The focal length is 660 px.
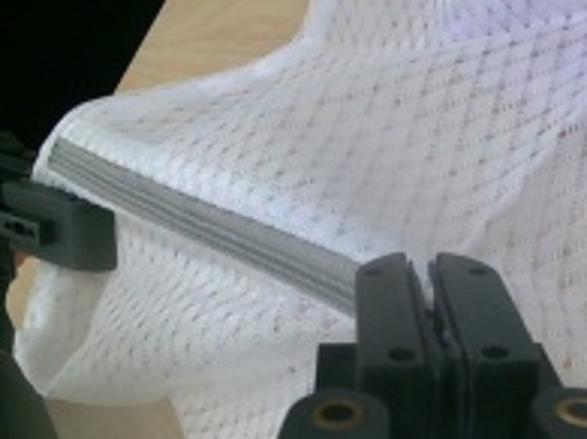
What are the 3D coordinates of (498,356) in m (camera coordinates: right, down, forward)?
(0.025, 0.016, 0.075)

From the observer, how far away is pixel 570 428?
6.2 cm

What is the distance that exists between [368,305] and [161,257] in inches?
4.38

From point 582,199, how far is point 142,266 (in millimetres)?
122

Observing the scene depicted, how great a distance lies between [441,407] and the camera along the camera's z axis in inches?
3.11

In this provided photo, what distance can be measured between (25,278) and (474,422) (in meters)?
0.483

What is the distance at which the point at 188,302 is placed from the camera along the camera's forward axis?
0.184m

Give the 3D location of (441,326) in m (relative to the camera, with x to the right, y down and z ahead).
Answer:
(0.020, 0.015, 0.088)

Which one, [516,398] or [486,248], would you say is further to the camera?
[486,248]

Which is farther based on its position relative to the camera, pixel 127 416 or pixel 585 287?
pixel 127 416

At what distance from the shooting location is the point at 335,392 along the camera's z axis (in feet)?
0.238

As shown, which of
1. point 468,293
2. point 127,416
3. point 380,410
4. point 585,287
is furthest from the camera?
point 127,416

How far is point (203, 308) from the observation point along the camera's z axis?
18.1cm

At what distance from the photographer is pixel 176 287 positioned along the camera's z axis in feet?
0.611

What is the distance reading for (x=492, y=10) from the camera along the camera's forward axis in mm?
189

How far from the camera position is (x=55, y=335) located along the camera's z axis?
0.205 meters
